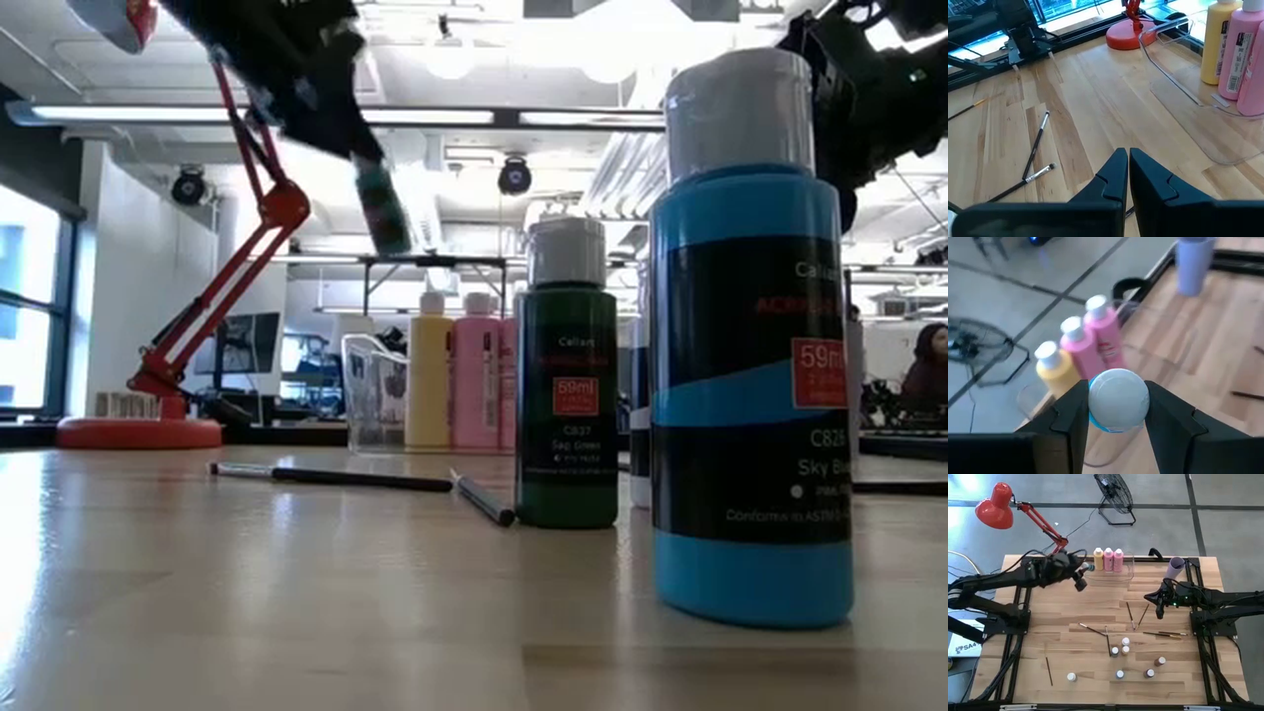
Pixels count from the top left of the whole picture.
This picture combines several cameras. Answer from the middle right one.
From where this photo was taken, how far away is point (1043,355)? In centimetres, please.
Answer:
25.3 cm
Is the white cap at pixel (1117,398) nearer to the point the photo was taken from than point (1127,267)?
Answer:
Yes
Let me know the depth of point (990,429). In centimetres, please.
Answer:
134.1 cm
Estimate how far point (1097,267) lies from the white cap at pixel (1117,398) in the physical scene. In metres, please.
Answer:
2.555 m
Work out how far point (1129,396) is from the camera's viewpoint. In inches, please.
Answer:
3.5 in
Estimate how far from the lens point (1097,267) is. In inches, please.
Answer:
95.6 in
